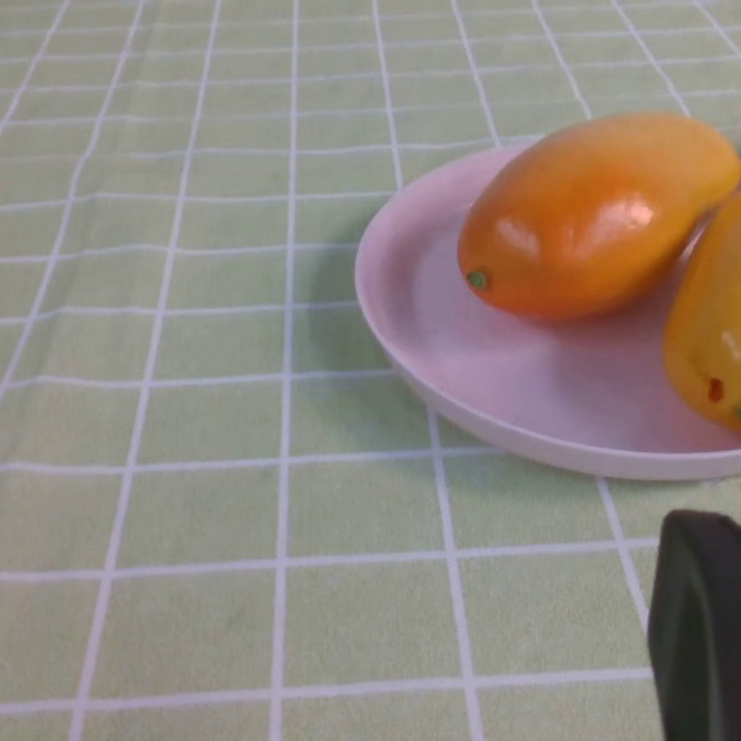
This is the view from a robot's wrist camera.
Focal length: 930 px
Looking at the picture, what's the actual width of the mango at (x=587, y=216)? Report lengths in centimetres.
I'd put it at 6.4 cm.
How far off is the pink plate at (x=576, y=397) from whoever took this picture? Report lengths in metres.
Around 0.305 m.
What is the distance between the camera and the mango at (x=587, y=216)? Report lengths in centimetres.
Roughly 29.5 cm.
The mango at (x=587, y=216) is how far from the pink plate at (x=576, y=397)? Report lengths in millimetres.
Around 58 mm.
